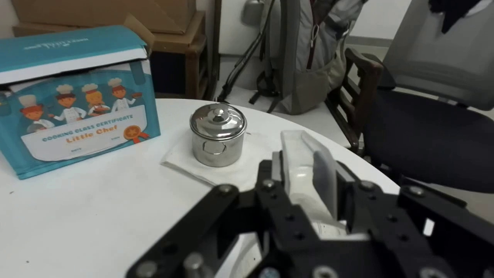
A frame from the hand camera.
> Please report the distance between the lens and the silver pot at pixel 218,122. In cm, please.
46.2 cm
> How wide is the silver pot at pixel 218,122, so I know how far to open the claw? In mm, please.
85 mm
